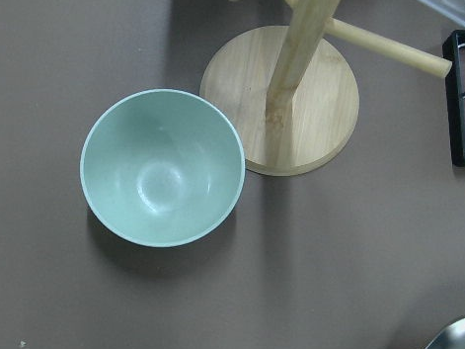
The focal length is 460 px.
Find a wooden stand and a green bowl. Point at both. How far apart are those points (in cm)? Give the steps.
Wooden stand: at (285, 89), depth ≈ 39.0 cm
Green bowl: at (163, 166), depth ≈ 41.9 cm
Difference across the image ≈ 12.3 cm
Depth difference = 41.9 − 39.0 = 2.9 cm
Total distance = √(difference across the image² + depth difference²) = √(12.3² + 2.9²) = 12.6 cm
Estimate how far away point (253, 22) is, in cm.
46.1
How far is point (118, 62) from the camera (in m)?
0.455
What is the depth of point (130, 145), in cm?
41.0
